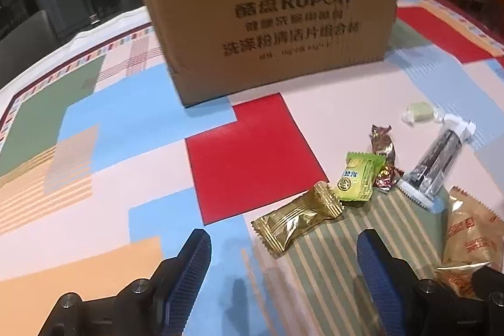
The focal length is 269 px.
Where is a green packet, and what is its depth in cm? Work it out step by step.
Pixel: (359, 176)
Endpoints: (343, 171), (374, 183)
Span in the image = √((374 − 343)² + (183 − 171)²) = 33 px
True span ≈ 2.3 cm
Distance from the camera = focal length × true span ÷ span in the image = 269 × 2.3 ÷ 33 = 18.7 cm
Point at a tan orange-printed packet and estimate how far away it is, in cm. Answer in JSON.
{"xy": [472, 243], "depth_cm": 12.6}
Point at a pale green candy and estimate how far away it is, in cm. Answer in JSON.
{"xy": [420, 113], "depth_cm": 22.0}
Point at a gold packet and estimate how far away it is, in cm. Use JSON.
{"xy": [298, 217], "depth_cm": 17.2}
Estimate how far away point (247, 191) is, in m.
0.19
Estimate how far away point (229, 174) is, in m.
0.20
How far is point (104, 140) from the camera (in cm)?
23.2
